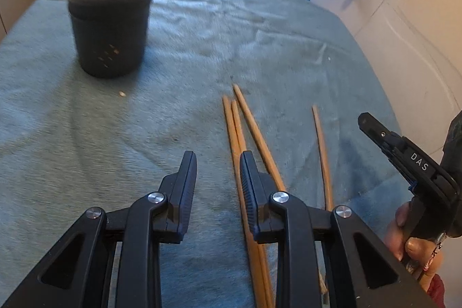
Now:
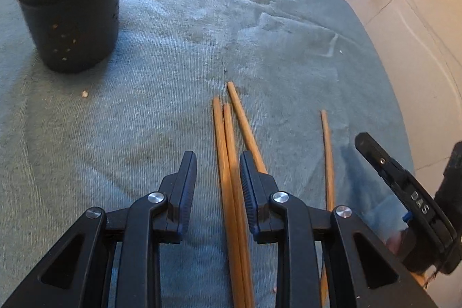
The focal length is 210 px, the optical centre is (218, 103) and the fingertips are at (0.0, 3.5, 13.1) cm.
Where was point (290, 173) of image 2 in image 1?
[289, 154]
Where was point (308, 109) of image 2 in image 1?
[301, 106]
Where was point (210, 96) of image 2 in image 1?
[220, 95]
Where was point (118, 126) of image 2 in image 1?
[151, 116]
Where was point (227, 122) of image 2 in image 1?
[235, 114]
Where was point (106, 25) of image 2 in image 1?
[137, 43]
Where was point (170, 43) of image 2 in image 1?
[186, 57]
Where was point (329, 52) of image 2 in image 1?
[318, 59]
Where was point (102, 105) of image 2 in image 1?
[137, 102]
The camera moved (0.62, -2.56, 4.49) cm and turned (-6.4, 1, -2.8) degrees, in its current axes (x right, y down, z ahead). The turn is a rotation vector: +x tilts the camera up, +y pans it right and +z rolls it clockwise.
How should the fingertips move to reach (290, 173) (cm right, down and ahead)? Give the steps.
Match in image 1: (289, 154)
Lens distortion: small
With the camera's turn undone = (289, 154) rotated by (6.4, -1, 2.8) degrees = (282, 133)
Disparity in y = 133 - 173 = -40 px
Pixels from centre = 133 - 103 = 30 px
Depth = (focal length * move down - pixels from centre * move ahead) / disparity = (210 * (-2.56) - 30 * 4.49) / (-40) = (-537.6 - 134.7) / (-40) = -672.3 / (-40) = 16.8 cm
Right of the camera ~ 6.3 cm
Down from the camera ~ 6.1 cm
From the fingertips = (right, down, depth) - fingertips = (6.3, 6.1, 16.8) - (0.0, 3.5, 13.1) = (6.3, 2.6, 3.7) cm
Is that point where the fingertips would close? no
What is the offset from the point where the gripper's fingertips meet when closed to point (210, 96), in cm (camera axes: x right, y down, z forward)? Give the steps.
Match in image 1: (220, 95)
Lens distortion: small
With the camera's turn undone = (220, 95) rotated by (6.4, -1, 2.8) degrees = (217, 71)
Disparity in y = 71 - 96 = -25 px
Pixels from centre = 71 - 103 = -32 px
Depth = (focal length * move down - pixels from centre * move ahead) / disparity = (210 * (-2.56) - (-32) * 4.49) / (-25) = (-537.6 - (-143.68)) / (-25) = -393.92 / (-25) = 15.8 cm
Right of the camera = (x - centre x) * depth / focal length = (210 - 218) * 15.8 / 210 = -0.6 cm
Down from the camera = (y - centre y) * depth / focal length = (96 - 103) * 15.8 / 210 = -0.5 cm
From the fingertips = (right, down, depth) - fingertips = (-0.6, -0.5, 15.8) - (0.0, 3.5, 13.1) = (-0.6, -4.0, 2.7) cm
Is that point where the fingertips would close? no
